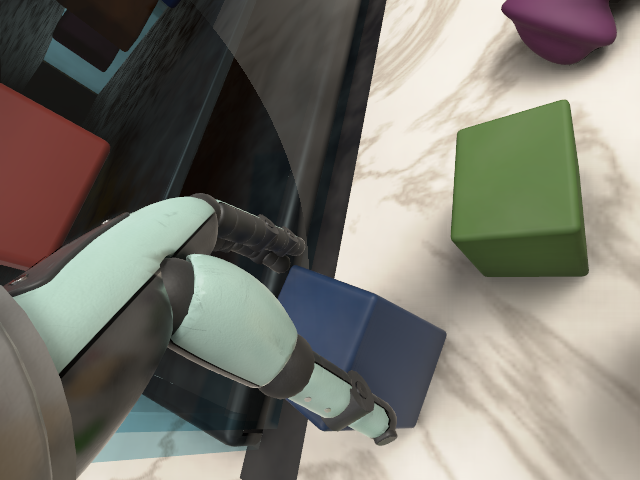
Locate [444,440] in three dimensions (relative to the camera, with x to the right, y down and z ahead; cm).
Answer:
(6.8, 11.0, 17.5)

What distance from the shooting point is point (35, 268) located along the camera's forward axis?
2.39 inches

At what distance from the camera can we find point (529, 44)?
217 millimetres

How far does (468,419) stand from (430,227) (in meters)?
0.12

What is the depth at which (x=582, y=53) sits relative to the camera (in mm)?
200

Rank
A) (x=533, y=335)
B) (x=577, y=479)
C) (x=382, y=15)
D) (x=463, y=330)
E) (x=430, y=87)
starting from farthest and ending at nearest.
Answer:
(x=382, y=15) → (x=430, y=87) → (x=463, y=330) → (x=533, y=335) → (x=577, y=479)

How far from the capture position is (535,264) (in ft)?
0.52

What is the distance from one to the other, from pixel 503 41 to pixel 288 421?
34.3 centimetres

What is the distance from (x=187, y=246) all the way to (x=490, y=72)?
0.894 feet

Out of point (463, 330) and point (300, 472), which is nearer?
point (463, 330)

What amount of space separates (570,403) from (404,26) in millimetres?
368

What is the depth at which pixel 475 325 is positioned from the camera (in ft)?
0.61

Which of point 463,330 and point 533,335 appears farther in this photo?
point 463,330

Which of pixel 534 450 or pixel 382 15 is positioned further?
pixel 382 15

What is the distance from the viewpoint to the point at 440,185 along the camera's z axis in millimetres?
240

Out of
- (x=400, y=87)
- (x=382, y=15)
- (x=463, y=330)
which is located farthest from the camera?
(x=382, y=15)

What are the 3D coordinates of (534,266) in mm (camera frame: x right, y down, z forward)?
(109, 13, 162)

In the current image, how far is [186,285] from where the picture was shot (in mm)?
73

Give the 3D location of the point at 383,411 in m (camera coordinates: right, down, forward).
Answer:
(0.022, 0.059, 0.110)

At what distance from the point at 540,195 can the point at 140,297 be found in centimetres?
15.1

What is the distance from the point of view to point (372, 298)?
0.447ft

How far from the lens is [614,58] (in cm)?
19.6

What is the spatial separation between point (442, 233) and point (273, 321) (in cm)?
17.3
